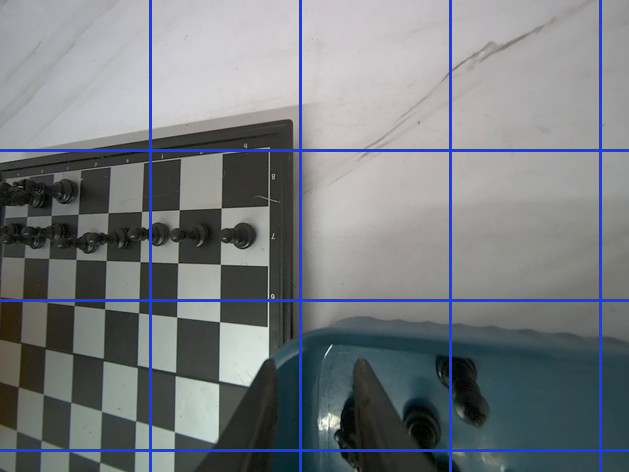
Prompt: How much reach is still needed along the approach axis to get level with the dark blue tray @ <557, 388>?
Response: 0.8 inches

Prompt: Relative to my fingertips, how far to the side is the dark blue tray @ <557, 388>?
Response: 4.9 inches right

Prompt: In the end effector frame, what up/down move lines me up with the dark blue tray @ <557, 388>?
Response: 1.7 inches down

